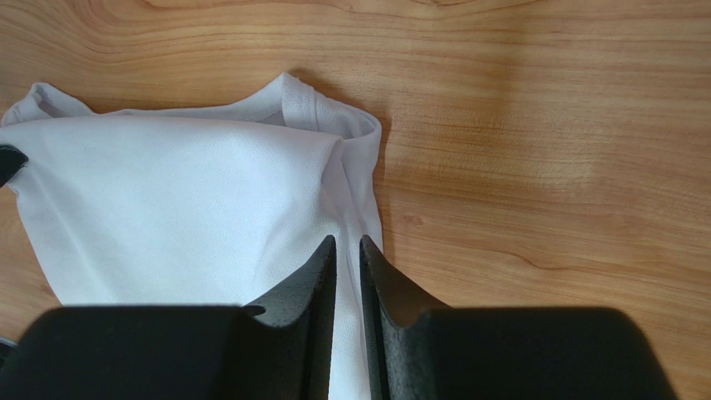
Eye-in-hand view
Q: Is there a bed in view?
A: No.
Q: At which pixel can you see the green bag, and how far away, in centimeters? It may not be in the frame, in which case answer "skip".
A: skip
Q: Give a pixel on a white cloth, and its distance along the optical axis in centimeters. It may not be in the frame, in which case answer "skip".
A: x=183, y=208, 19 centimeters
